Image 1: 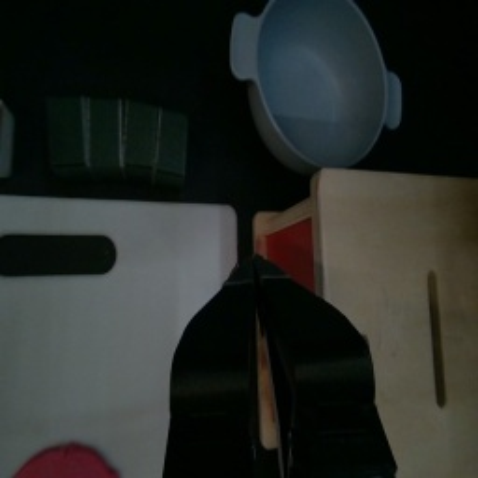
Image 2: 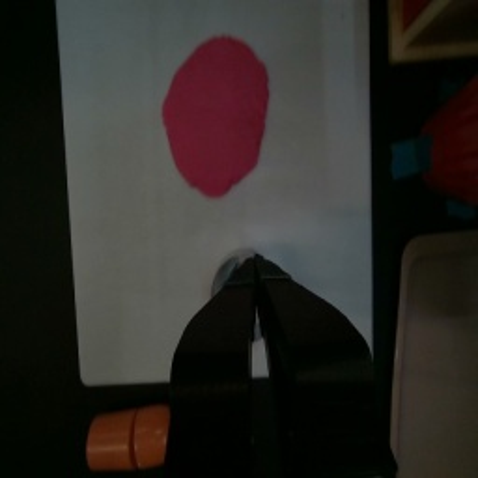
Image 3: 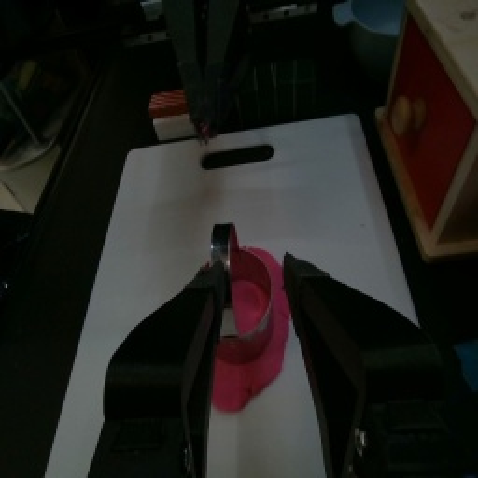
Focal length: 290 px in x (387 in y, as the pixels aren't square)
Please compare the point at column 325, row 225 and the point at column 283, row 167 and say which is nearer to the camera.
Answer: the point at column 325, row 225
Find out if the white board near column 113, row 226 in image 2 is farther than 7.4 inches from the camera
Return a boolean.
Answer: true
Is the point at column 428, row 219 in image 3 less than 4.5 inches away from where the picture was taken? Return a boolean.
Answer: false
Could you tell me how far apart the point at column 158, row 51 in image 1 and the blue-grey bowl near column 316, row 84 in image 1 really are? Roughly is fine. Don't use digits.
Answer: six inches
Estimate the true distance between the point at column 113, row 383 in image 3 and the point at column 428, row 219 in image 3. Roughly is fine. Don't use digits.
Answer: ten inches
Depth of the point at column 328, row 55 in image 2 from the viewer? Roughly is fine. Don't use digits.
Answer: ten inches
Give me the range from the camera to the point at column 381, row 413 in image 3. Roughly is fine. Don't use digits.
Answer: three inches
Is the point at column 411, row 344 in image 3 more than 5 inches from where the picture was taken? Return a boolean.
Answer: false
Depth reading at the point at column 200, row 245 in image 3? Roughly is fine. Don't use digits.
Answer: eleven inches
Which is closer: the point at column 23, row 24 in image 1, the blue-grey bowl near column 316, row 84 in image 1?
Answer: the point at column 23, row 24 in image 1
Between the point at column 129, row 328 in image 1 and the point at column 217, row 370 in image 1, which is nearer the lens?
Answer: the point at column 217, row 370 in image 1
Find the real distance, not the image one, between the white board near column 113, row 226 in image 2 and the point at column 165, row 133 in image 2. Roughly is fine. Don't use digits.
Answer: three inches
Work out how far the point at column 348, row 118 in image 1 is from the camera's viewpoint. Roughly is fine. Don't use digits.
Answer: twelve inches
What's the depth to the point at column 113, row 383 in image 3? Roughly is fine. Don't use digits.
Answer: three inches
